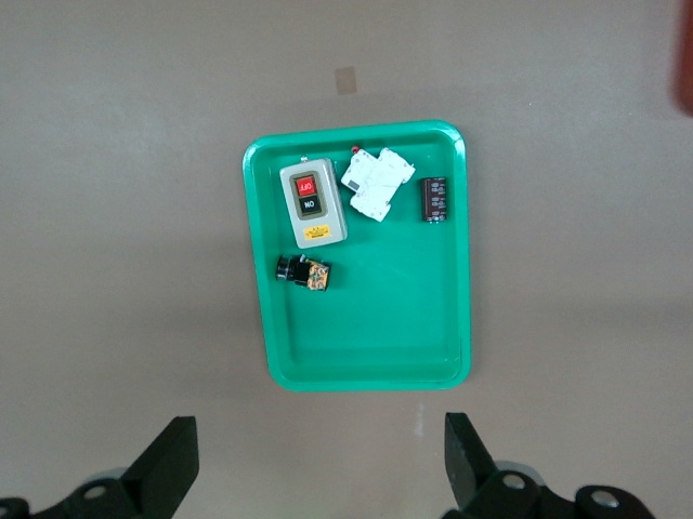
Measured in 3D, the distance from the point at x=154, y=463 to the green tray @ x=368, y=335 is forty-five centimetres.
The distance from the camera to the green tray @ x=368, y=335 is fifty-six centimetres.
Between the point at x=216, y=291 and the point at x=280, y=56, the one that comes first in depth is the point at x=280, y=56.
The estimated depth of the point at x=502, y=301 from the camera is fifty-three centimetres.
